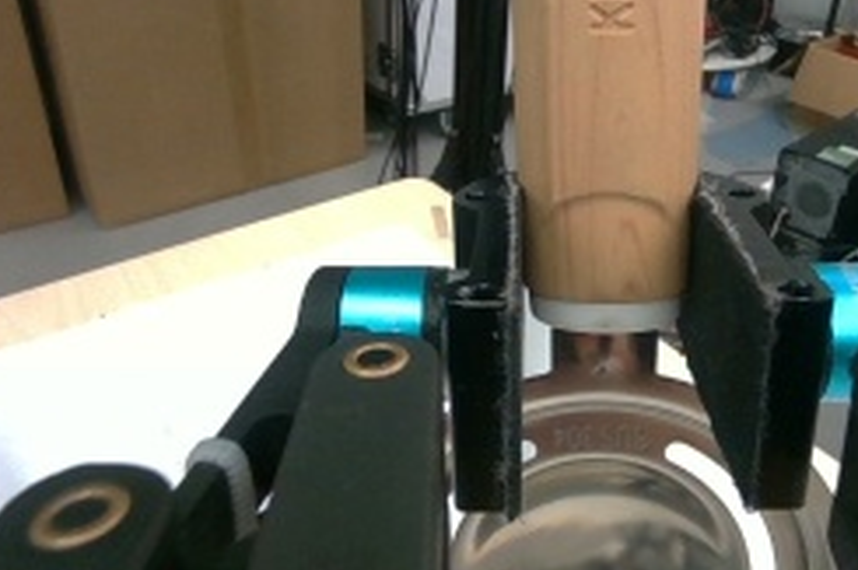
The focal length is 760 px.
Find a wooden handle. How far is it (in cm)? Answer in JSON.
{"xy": [607, 15], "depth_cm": 9.1}
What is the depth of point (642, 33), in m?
0.092
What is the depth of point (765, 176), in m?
2.279
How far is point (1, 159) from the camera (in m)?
1.752
